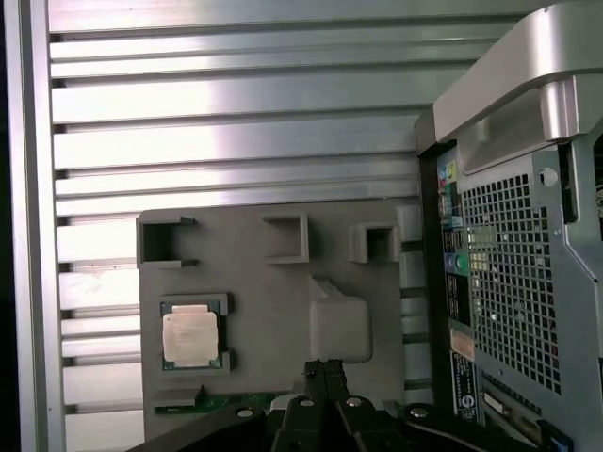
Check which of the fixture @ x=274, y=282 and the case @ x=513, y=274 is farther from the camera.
The fixture
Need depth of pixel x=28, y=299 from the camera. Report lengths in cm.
31.3 cm
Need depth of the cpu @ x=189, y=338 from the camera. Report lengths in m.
0.295 m
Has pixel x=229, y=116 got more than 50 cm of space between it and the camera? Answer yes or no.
No
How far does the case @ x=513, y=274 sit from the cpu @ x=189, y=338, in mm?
233 mm
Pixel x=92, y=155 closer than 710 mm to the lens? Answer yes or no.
Yes
